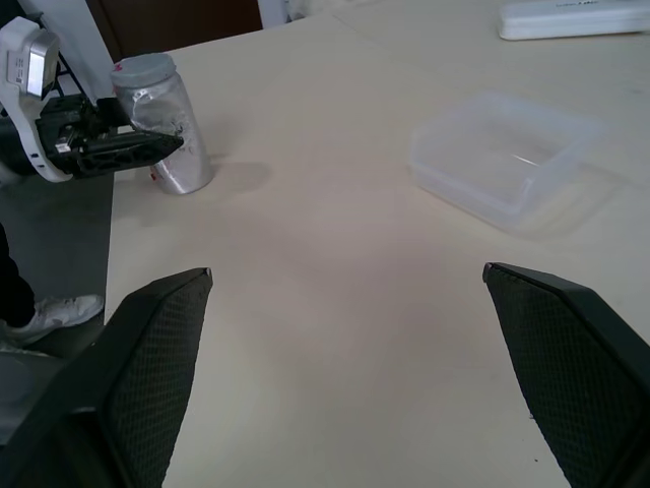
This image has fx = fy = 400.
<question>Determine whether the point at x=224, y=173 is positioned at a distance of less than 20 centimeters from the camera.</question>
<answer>no</answer>
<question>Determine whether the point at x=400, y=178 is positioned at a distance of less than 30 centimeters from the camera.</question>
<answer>no</answer>
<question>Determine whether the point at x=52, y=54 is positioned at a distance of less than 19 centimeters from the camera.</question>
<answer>no</answer>
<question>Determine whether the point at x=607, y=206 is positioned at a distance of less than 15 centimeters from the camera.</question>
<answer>no</answer>
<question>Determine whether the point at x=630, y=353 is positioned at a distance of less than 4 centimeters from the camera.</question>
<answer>no</answer>
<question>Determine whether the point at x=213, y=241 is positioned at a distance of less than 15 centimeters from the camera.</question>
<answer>no</answer>
